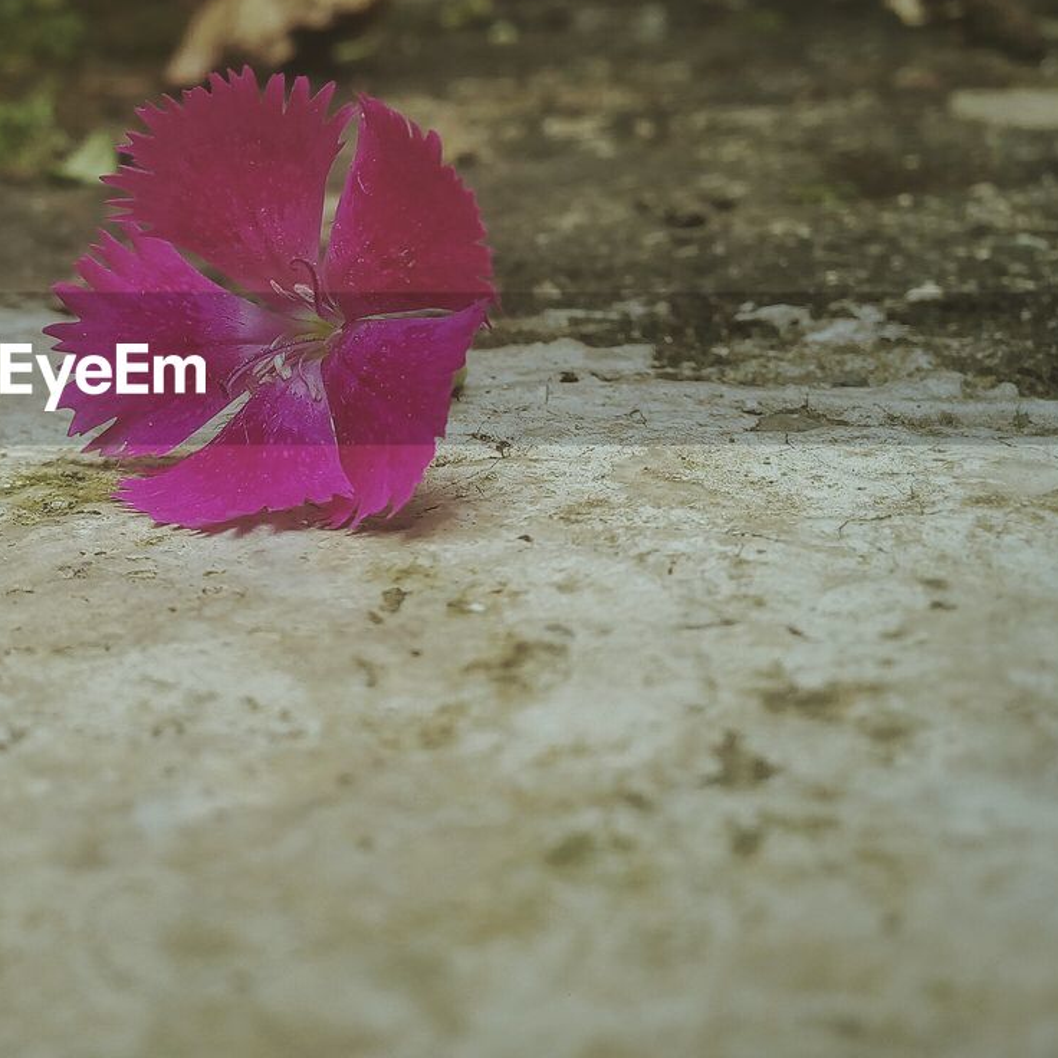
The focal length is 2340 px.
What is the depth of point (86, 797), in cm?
13.6
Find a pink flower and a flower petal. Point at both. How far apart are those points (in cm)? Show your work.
Pink flower: pixel (279, 302), depth ~ 17.6 cm
Flower petal: pixel (236, 176), depth ~ 17.5 cm
Gap across the image ~ 1.0 cm
Depth gap = 17.6 - 17.5 = 0.1 cm
Distance = sqrt(gap across the image**2 + depth gap**2) = sqrt(1.0**2 + 0.1**2) = 1.0 cm
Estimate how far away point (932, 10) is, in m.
0.39
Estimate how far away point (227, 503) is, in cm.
16.5
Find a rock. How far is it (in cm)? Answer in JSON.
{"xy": [270, 13], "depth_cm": 40.1}
